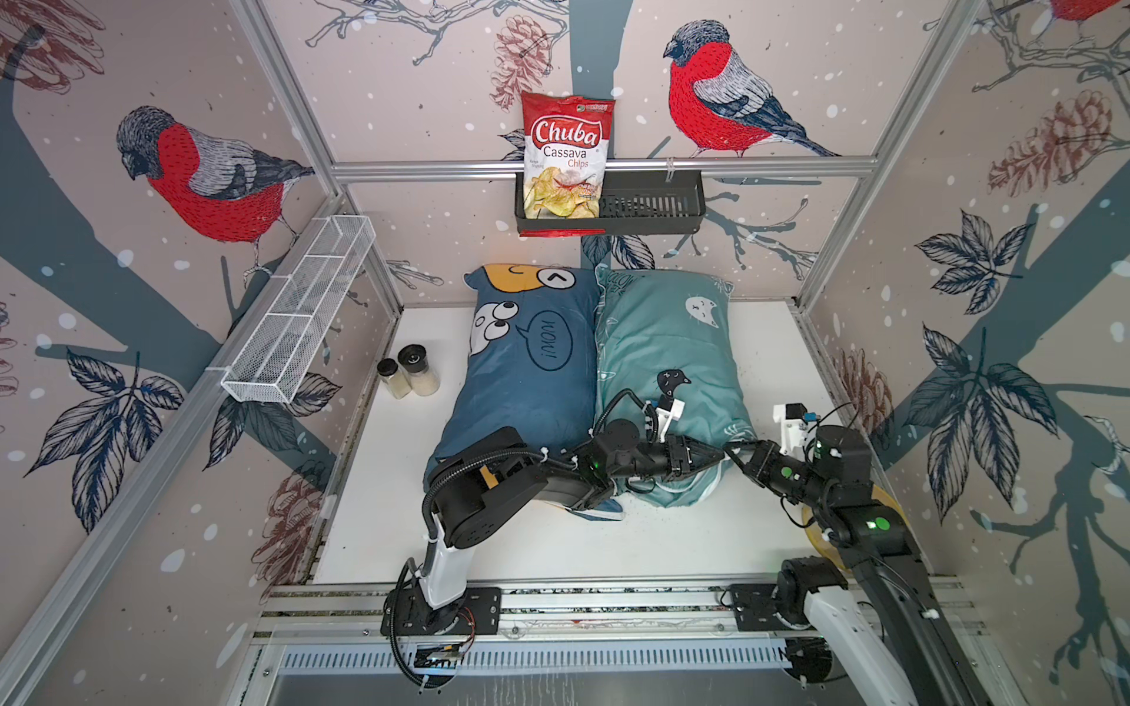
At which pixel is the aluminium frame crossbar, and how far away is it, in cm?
(343, 168), 94.9 cm
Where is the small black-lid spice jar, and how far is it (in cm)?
(388, 367), 97.8 cm
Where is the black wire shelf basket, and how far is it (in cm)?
(559, 193), 89.0 cm
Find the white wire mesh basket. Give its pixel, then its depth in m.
(267, 365), 0.710 m
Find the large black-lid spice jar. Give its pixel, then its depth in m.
(412, 358), 0.971 m
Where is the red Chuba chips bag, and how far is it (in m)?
(565, 139), 0.842 m
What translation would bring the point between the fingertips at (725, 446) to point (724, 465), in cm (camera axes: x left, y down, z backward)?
0.1, 3.4, -0.4
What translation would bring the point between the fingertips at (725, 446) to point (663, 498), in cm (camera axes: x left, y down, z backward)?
9.4, 12.0, -7.7
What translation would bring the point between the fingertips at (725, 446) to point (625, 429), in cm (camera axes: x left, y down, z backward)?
18.7, -4.8, 8.1
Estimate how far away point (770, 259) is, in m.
1.178
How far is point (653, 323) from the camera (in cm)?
96.9
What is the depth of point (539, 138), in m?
0.845
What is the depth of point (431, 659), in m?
0.715
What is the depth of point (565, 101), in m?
0.842
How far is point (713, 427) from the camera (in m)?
0.850
